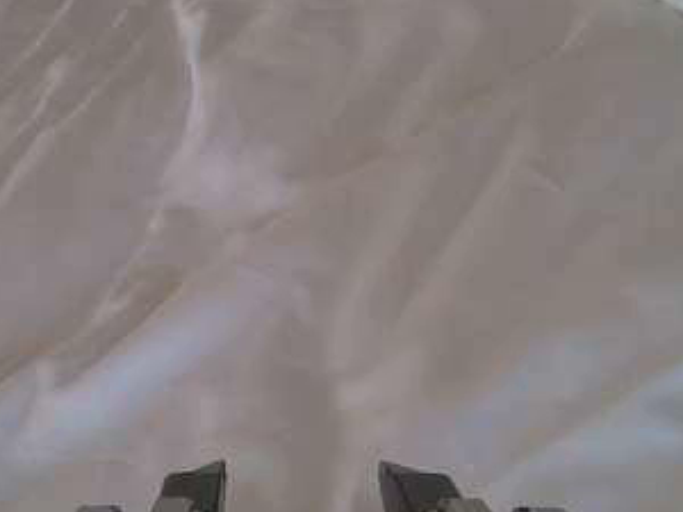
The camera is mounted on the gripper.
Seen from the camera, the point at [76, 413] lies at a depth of 0.352 metres.
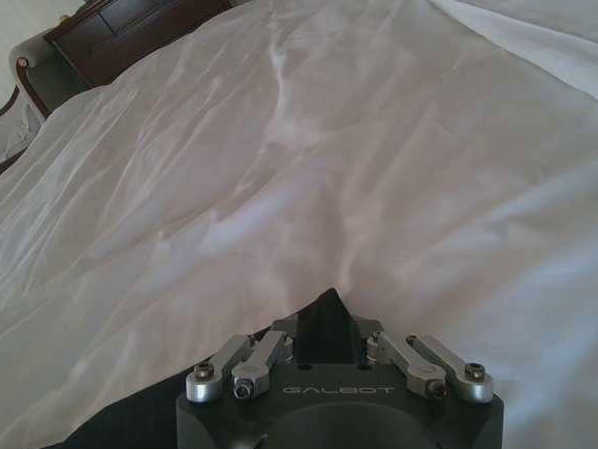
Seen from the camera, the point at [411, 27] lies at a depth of 0.494 metres.
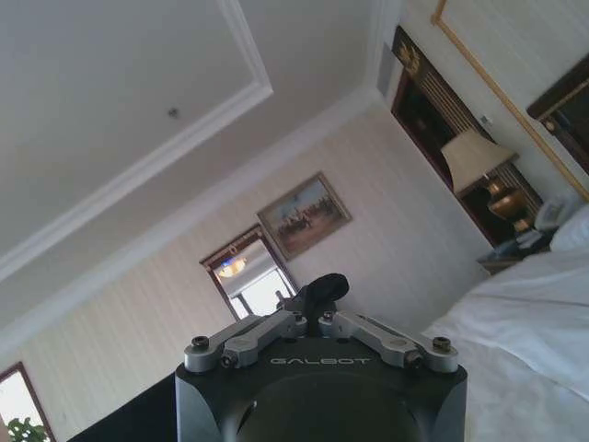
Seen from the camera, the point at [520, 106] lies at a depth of 1.962 metres.
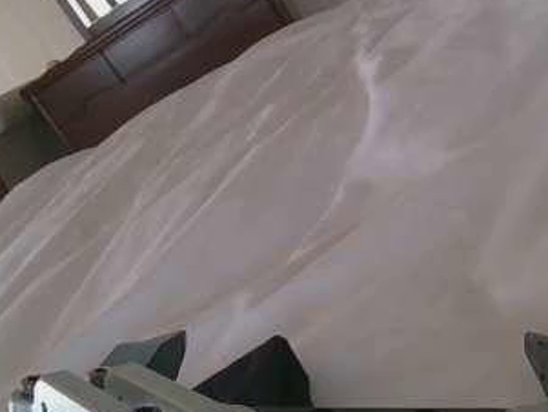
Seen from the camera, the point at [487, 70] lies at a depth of 0.456 metres.
